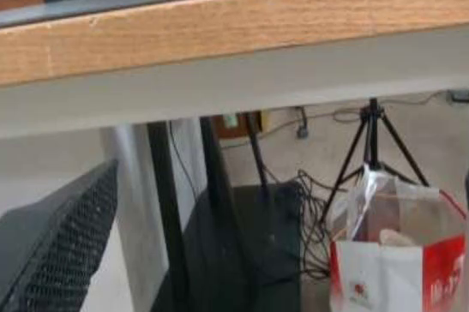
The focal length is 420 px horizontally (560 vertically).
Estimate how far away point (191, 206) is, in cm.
156.3
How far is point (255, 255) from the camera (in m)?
1.306
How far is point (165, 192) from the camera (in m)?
1.129
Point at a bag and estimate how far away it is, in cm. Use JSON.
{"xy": [398, 268], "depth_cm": 89.7}
